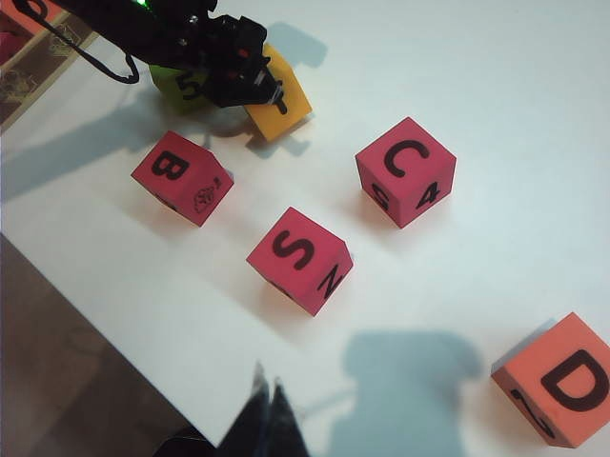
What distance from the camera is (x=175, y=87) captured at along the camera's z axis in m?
0.409

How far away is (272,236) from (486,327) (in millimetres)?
161

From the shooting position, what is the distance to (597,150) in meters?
0.333

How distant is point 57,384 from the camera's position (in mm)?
1176

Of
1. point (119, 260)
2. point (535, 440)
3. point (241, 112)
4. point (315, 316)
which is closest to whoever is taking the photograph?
point (535, 440)

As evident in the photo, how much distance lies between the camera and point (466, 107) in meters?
0.374

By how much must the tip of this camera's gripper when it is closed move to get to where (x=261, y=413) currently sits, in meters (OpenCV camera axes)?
(-0.001, 0.001, -0.007)

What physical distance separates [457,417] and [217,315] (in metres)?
0.188

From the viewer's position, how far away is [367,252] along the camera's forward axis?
1.115 ft

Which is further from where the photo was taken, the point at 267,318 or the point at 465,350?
the point at 267,318

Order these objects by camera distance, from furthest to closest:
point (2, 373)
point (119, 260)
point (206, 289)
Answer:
point (2, 373), point (119, 260), point (206, 289)

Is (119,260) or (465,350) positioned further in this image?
(119,260)

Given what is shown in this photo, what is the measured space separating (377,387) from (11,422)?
1.278 metres

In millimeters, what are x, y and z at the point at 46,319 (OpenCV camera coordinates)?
(-767, 269, 1265)

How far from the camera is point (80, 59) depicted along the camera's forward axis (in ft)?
1.688

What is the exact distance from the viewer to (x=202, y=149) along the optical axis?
0.353 meters

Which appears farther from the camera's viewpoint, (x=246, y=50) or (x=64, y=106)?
(x=64, y=106)

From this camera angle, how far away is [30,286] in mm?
1324

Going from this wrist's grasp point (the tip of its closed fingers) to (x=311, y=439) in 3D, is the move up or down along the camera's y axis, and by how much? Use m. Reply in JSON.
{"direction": "down", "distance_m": 0.106}

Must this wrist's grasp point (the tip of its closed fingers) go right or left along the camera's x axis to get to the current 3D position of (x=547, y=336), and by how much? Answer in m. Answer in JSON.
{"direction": "right", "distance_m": 0.141}

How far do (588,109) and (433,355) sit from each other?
23.4 cm

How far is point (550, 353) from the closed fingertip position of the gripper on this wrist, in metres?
0.204

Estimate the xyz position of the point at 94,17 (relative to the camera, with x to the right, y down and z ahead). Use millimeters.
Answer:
(-125, -122, 253)

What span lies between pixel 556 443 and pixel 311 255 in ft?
0.589

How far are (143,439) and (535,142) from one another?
3.624 ft

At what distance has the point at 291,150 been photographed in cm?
39.6

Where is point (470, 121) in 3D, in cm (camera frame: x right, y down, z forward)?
(13.5, -8.9, 36.8)
